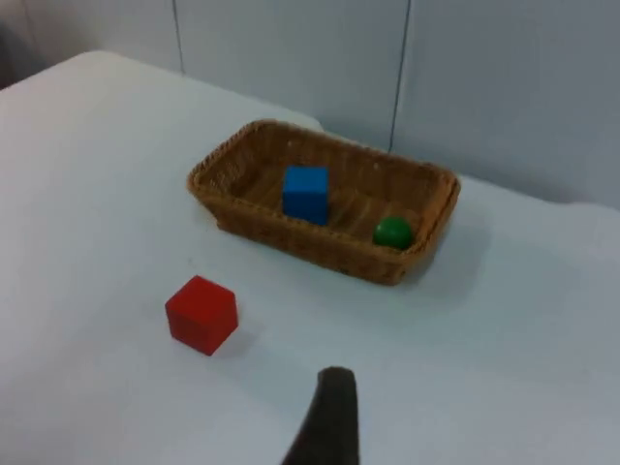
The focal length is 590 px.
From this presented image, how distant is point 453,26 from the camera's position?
0.749 meters

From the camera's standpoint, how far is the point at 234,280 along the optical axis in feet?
2.168

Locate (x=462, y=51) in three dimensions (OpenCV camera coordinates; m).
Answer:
(0.197, -0.254, 0.764)

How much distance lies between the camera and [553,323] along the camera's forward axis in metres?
0.621

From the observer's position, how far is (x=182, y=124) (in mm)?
918

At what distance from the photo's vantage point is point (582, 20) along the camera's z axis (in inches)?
26.45

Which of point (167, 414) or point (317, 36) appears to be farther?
point (317, 36)

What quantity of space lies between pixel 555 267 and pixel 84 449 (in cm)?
52.8

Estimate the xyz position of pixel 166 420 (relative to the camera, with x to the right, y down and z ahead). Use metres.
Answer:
(-0.127, 0.152, 0.527)

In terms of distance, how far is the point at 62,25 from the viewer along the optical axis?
1.101 meters

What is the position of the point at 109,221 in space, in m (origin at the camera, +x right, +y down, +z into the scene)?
(-0.247, -0.035, 0.737)

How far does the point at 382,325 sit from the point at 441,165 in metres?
0.357

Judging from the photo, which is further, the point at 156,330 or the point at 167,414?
the point at 156,330

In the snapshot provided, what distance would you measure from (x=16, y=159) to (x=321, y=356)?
0.545 metres

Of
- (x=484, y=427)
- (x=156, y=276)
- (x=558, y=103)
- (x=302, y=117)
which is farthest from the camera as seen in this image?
(x=302, y=117)

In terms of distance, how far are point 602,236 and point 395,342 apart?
319mm

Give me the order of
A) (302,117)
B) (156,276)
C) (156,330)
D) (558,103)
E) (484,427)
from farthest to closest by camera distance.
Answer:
(302,117), (558,103), (156,276), (156,330), (484,427)

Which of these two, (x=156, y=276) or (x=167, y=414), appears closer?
(x=167, y=414)

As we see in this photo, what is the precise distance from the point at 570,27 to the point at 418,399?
46.1 cm

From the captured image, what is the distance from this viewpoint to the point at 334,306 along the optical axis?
2.077 ft

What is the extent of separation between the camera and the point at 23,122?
35.97 inches

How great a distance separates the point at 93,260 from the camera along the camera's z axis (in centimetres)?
68.3

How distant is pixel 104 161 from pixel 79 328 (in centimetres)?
31.4
